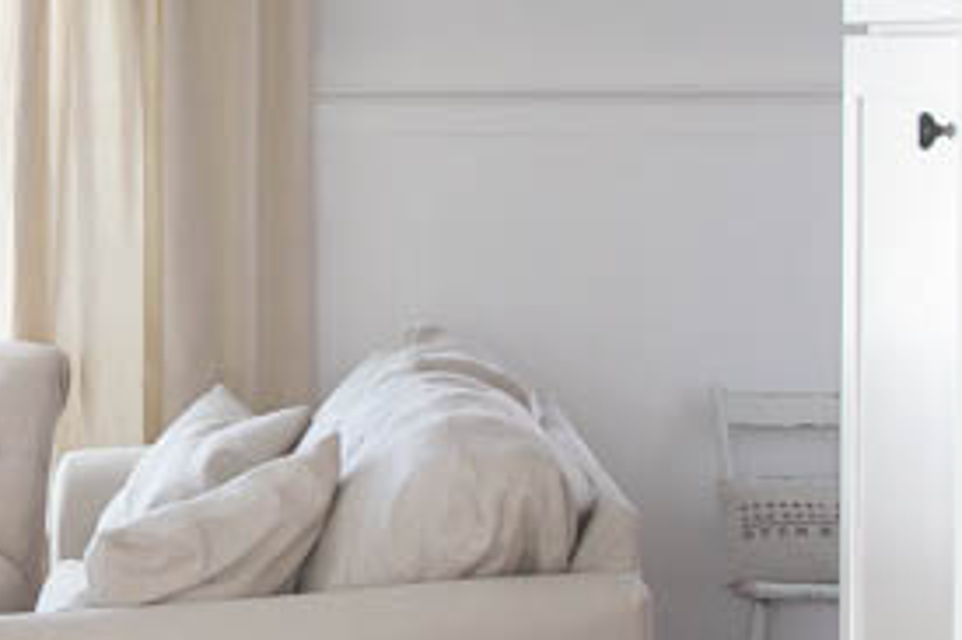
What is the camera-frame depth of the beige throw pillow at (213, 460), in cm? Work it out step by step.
Edge pixels: (99, 520), (308, 417)
Physical size parallel to the image plane ≈ 41.0 cm
Apparent size = sqrt((308 - 99)^2 + (520 - 417)^2) = 233 px
Focal length ≈ 3240 px
Depth = focal length * physical size / apparent size = 3240 * 41.0 / 233 = 570.1 cm
